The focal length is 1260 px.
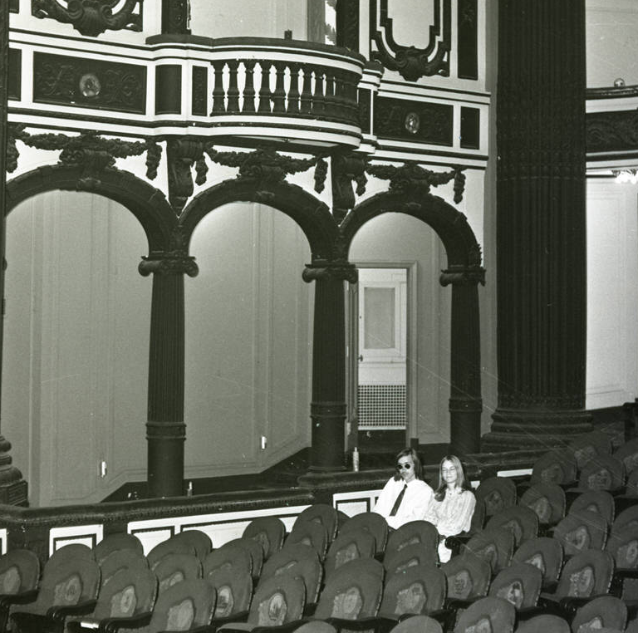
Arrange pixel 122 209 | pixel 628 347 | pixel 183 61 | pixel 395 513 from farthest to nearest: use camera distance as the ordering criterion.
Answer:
pixel 628 347 > pixel 122 209 > pixel 183 61 > pixel 395 513

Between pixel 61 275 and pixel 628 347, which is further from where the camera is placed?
pixel 628 347

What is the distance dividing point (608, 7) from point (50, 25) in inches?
289

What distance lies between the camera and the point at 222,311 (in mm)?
12655

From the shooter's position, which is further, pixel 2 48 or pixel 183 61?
pixel 183 61

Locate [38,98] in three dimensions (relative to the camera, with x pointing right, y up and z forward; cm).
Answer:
(-209, 162, 928)

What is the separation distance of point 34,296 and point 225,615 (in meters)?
5.87

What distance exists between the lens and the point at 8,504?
793 centimetres

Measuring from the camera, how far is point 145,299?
12.2m

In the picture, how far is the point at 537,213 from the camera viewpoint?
1131cm

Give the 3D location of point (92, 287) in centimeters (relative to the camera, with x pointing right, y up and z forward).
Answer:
(-210, 27, 1169)

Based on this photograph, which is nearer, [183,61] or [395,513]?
[395,513]

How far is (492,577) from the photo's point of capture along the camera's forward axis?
21.1 ft

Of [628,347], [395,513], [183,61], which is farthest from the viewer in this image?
[628,347]

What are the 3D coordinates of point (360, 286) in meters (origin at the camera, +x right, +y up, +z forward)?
(0.43, 0.32, 13.03)

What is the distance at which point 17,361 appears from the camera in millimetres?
11102

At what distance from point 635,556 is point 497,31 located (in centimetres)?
678

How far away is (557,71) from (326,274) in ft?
9.11

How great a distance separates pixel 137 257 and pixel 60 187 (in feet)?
8.39

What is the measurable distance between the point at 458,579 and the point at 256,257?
278 inches

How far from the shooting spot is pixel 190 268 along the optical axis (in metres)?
10.3

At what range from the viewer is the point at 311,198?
10989mm

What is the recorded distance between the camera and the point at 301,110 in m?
9.89
